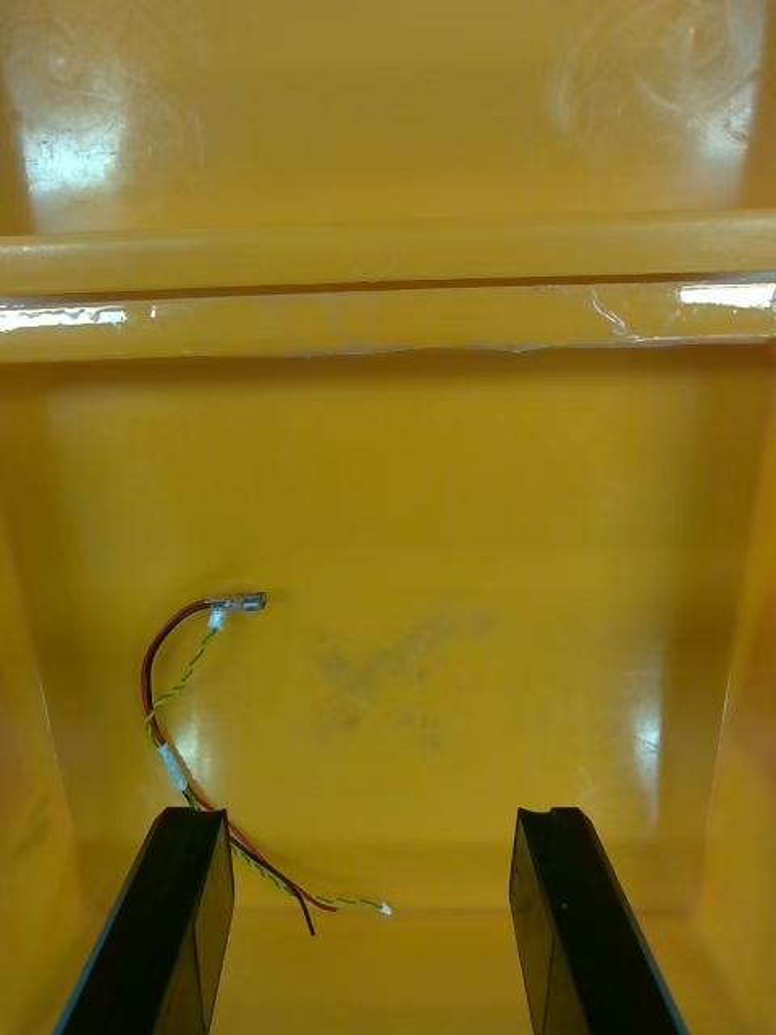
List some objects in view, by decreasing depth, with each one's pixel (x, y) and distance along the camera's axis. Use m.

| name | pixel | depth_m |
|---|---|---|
| multicolored wire harness | [220, 607] | 0.265 |
| yellow plastic bin | [438, 332] | 0.170 |

